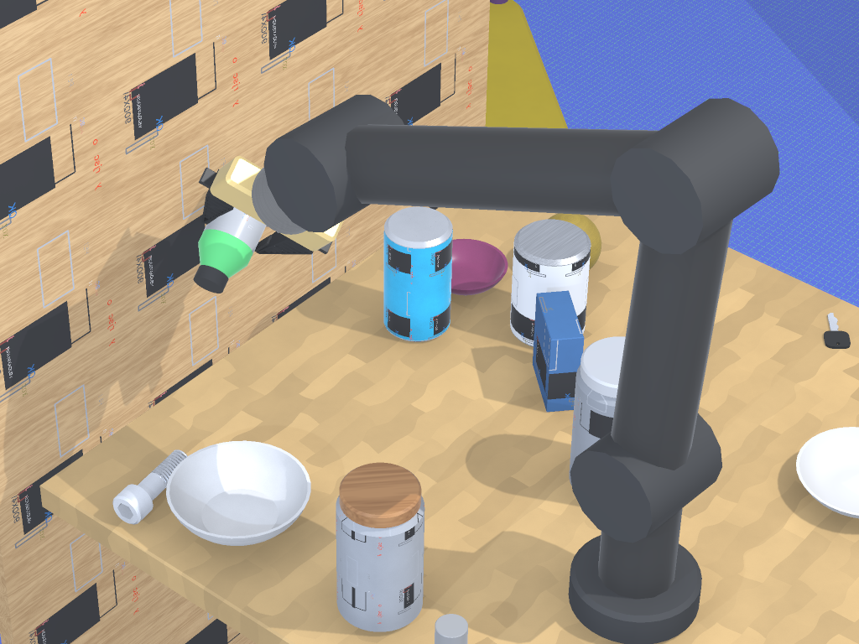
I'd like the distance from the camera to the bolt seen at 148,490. 2.06 m
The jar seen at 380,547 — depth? 1.89 m
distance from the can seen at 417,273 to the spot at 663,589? 0.43 m
